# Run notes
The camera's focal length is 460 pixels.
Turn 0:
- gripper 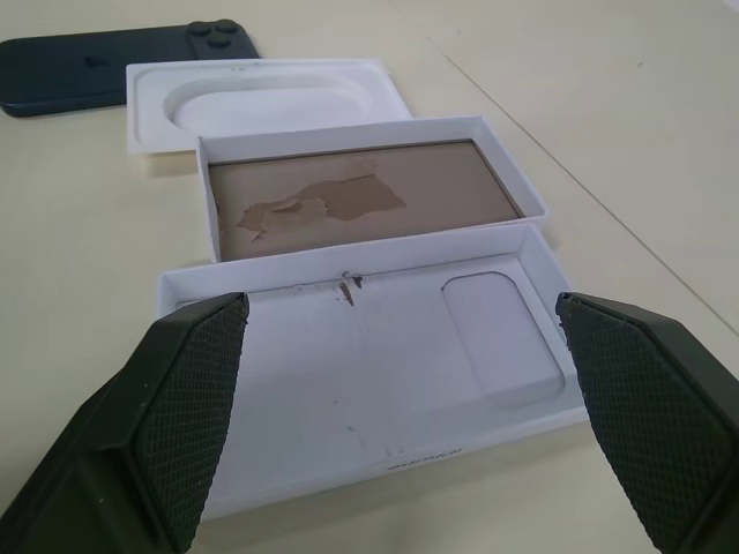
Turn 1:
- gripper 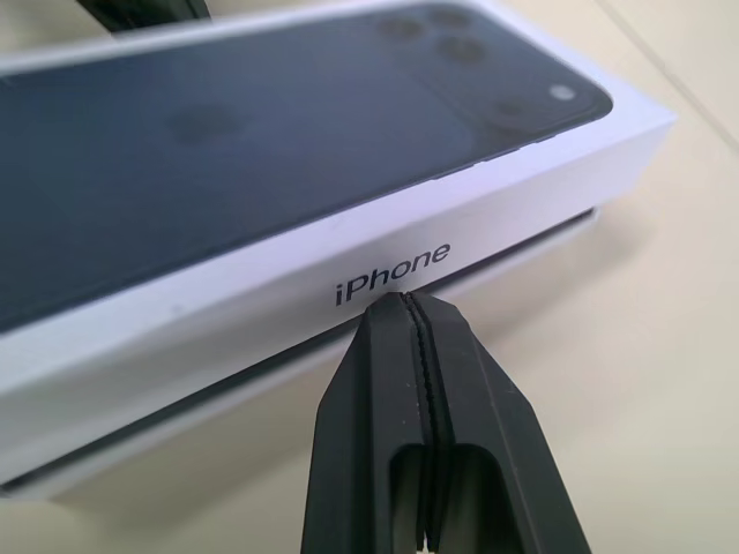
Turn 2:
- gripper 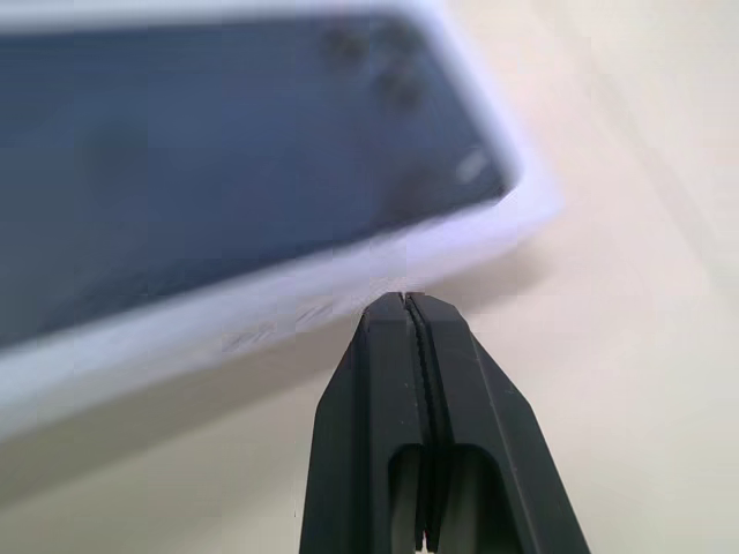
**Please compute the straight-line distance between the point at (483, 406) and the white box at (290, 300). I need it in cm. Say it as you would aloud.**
Five centimetres

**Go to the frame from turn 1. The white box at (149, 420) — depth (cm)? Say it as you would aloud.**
Nine centimetres

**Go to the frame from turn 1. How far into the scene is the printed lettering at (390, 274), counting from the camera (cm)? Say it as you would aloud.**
Nine centimetres

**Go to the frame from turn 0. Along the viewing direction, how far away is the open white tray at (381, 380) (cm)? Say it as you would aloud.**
Nineteen centimetres

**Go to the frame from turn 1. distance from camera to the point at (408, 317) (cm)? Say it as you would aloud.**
Eight centimetres

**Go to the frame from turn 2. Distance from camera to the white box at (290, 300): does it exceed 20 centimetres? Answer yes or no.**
No

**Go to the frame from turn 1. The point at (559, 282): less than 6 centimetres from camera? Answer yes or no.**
No

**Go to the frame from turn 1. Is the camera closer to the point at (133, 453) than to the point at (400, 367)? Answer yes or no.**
No

